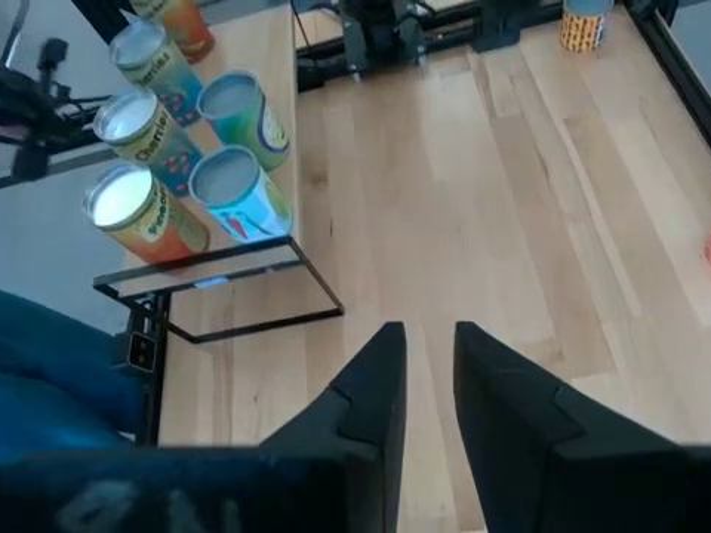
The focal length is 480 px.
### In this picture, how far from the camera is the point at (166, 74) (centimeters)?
approx. 52.8 cm

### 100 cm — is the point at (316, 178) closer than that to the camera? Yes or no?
yes

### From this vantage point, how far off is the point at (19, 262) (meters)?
approx. 2.021 m

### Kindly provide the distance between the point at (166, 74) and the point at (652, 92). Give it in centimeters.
approx. 60.9 cm

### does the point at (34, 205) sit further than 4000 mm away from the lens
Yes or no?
no

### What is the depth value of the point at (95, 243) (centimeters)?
approx. 195.2 cm

